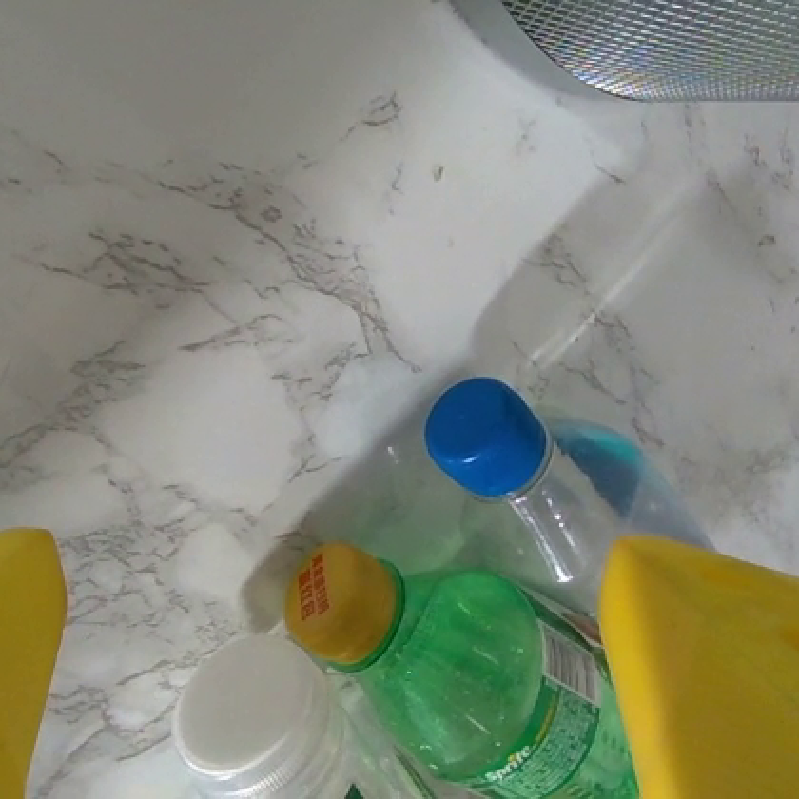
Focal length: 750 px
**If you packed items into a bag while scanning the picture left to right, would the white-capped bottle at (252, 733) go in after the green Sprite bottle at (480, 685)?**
no

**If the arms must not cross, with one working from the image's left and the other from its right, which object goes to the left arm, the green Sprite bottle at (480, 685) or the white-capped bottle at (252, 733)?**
the white-capped bottle

